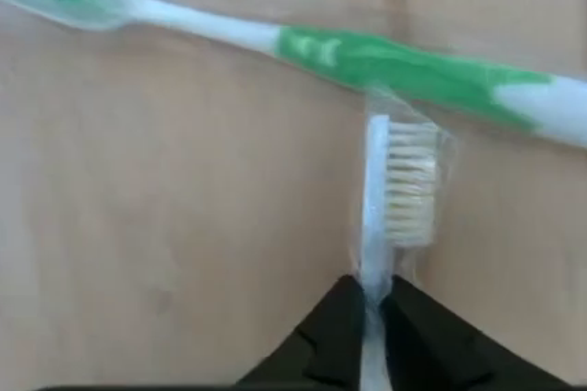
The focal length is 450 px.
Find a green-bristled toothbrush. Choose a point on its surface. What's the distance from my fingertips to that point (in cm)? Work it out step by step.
Where the fingertips would meet: at (368, 290), depth ≈ 11.0 cm
Green-bristled toothbrush: at (580, 113), depth ≈ 9.7 cm
Forward = object depth − fingertip depth = 9.7 − 11.0 = -1.3 cm
Right of the fingertips ≈ 4.6 cm
Down from the fingertips ≈ -4.1 cm
Total distance = √(forward² + right² + down²) = √((-1.3)² + 4.6² + (-4.1)²) = 6.3 cm
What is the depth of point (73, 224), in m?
0.107
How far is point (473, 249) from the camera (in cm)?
10.8
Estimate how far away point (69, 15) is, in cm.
10.1
